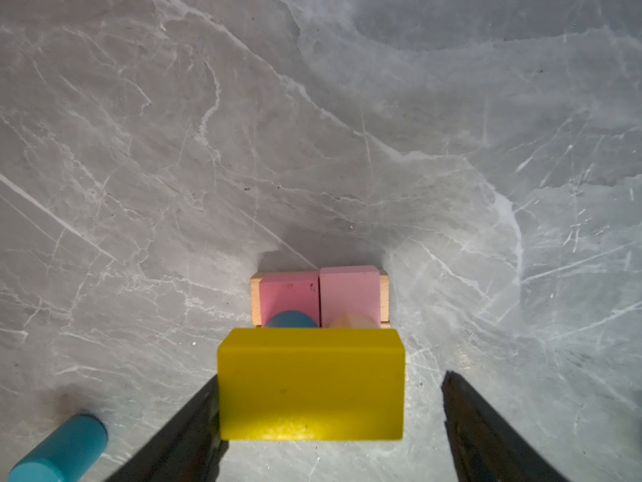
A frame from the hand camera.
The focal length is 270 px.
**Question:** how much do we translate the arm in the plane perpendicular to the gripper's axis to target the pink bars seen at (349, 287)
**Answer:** 0.3 inches right and 0.3 inches up

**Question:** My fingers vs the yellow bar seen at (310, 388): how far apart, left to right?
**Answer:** 0.3 inches left

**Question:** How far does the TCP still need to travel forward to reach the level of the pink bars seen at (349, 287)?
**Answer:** Approximately 1.7 inches

